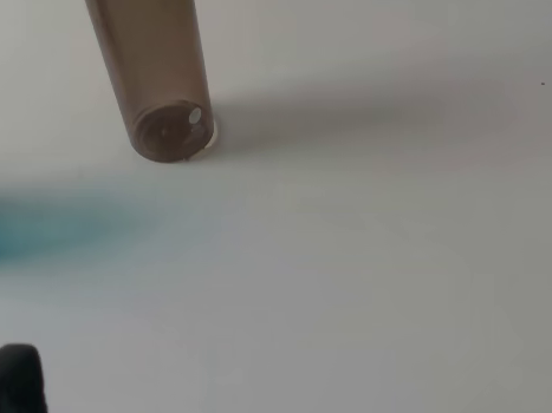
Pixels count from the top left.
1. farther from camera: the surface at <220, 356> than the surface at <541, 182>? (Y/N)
N.
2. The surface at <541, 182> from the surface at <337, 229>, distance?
Roughly 0.149 m.
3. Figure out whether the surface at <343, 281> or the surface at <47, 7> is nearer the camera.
The surface at <343, 281>.
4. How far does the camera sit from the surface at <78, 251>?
Roughly 0.464 m.
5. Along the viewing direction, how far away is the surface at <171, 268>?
Roughly 0.454 m.
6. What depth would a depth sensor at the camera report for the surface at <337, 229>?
Roughly 0.471 m.
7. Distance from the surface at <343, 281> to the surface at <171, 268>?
Roughly 0.107 m.
